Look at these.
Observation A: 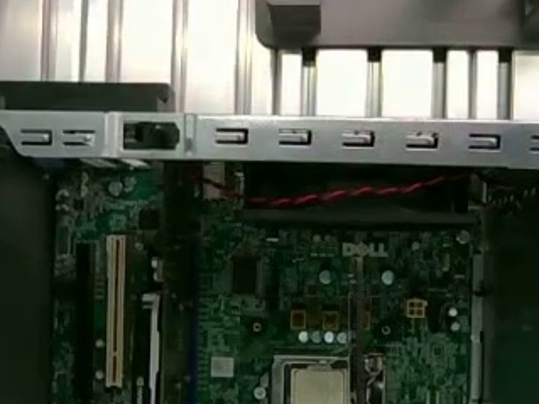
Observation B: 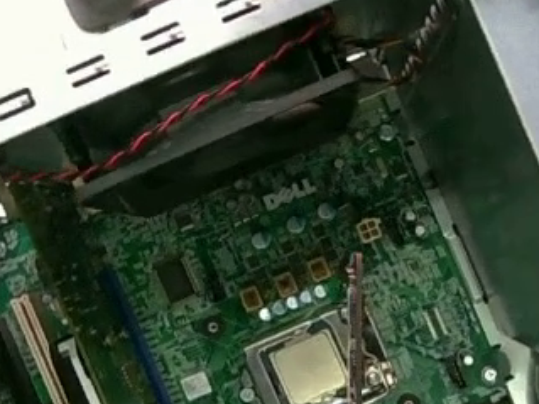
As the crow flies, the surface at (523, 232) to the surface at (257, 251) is 0.142 m.
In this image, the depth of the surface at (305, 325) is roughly 0.329 m.
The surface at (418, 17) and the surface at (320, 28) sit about 0.061 m from each other.
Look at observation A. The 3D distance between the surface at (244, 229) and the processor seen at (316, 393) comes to 0.104 m.
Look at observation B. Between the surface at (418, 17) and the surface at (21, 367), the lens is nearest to the surface at (418, 17).
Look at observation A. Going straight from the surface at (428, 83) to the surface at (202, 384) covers 0.224 m.
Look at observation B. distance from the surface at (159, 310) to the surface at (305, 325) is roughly 0.074 m
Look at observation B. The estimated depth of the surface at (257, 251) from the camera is 0.338 m.
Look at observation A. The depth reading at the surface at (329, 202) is 0.246 m.
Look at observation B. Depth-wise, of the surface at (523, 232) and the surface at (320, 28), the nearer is the surface at (320, 28).
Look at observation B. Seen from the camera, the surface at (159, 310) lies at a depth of 0.340 m.
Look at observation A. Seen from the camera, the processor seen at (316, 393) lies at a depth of 0.377 m.
